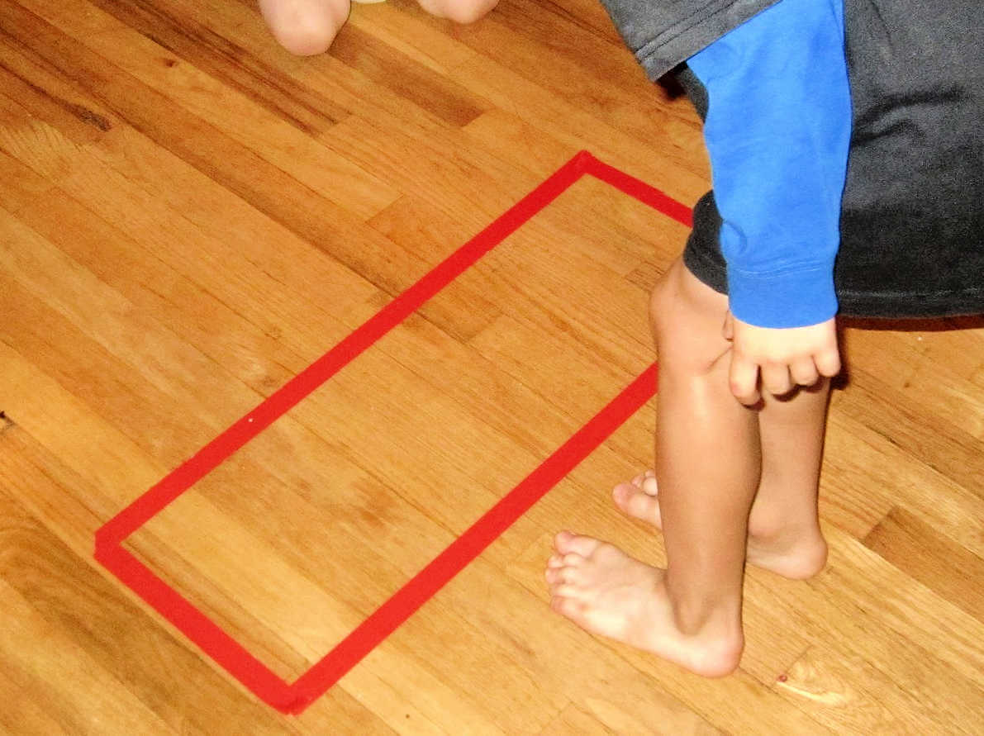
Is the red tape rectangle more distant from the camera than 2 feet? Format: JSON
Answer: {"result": true}
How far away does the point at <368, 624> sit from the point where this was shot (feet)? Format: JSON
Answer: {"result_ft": 4.7}
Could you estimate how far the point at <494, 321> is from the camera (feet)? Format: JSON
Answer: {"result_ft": 5.3}
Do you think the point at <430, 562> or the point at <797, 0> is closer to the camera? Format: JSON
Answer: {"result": "point at <797, 0>"}
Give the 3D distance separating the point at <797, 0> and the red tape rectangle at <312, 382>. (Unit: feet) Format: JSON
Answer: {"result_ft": 2.2}
